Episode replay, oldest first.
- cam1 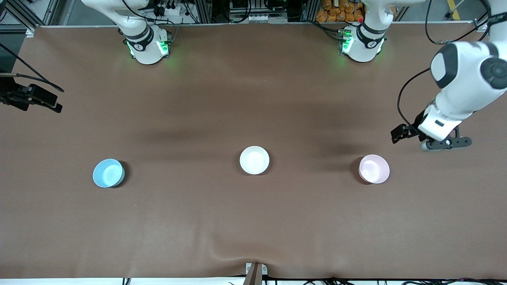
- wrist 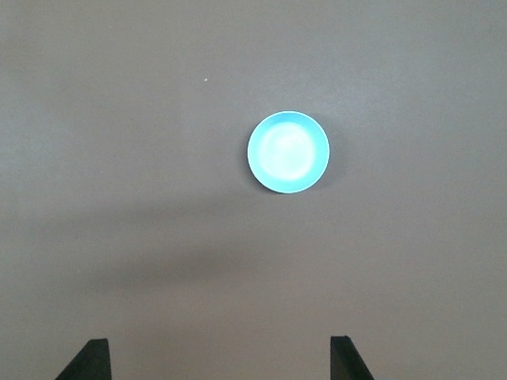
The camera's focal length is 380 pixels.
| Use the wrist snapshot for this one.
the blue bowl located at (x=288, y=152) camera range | 23.4 inches. |
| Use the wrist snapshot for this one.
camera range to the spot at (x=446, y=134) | 23.3 inches. |
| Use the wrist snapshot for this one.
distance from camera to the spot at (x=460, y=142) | 23.3 inches. |
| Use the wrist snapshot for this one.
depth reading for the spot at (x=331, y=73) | 23.1 inches. |
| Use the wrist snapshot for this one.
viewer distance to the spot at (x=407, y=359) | 25.0 inches. |
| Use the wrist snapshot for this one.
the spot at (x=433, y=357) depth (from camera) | 25.0 inches. |
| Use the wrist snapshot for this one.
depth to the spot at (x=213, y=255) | 24.5 inches. |
